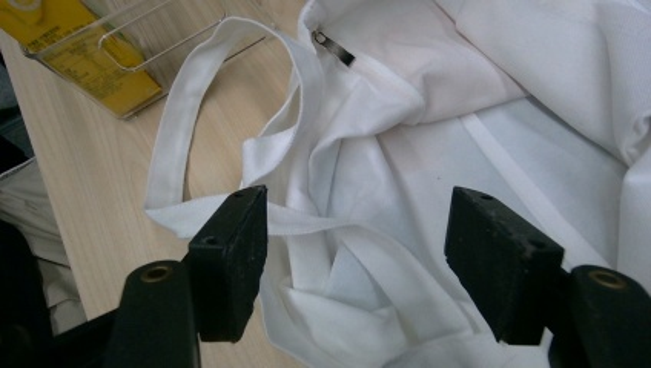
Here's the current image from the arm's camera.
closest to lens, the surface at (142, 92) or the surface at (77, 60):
The surface at (77, 60).
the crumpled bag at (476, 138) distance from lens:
223 mm.
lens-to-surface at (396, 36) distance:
238 mm.
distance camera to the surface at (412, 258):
168 mm.
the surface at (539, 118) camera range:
221 mm.
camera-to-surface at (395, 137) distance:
230 mm.
